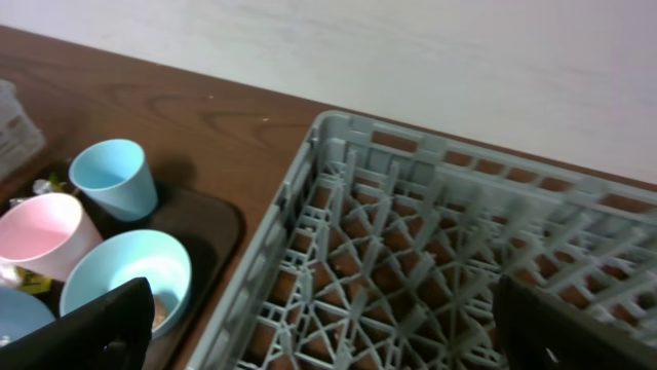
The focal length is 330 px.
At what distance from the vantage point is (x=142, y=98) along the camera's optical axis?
0.580 metres

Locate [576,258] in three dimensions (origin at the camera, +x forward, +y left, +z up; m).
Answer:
(0.412, -0.314, -0.094)

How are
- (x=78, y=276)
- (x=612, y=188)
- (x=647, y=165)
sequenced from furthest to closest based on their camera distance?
(x=647, y=165), (x=612, y=188), (x=78, y=276)

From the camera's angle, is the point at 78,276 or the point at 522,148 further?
the point at 522,148

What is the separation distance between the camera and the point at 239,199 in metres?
0.461

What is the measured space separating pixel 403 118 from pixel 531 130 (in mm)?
195

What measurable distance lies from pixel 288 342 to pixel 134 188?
0.810 feet

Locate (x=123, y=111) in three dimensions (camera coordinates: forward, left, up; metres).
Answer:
(0.557, 0.339, 0.121)

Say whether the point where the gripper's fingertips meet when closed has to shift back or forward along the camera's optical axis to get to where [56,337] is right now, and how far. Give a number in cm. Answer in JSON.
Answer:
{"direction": "back", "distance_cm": 3.7}

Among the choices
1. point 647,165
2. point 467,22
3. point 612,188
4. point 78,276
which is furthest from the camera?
point 647,165

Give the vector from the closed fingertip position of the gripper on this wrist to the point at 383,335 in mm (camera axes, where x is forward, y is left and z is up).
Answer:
(253, -61, -125)

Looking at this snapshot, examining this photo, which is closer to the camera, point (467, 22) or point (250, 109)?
point (467, 22)

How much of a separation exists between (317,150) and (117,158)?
0.810 ft

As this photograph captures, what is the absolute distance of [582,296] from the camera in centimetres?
38.5

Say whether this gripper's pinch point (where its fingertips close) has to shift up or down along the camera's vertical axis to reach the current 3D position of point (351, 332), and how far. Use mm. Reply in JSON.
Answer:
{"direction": "down", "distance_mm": 120}

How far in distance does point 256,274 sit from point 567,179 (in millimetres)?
371

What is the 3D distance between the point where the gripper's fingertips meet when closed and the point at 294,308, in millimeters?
285

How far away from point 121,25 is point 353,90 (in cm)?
44.2

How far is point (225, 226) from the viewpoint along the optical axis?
428mm

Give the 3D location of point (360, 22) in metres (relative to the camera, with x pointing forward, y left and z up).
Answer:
(0.470, -0.050, 0.228)

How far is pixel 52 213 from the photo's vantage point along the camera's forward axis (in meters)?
0.351

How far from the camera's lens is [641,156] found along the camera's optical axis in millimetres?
490

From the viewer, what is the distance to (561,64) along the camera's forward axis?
43.2 centimetres

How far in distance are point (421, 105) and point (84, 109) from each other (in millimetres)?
561

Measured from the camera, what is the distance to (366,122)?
16.83 inches

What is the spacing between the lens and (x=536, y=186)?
0.409 m
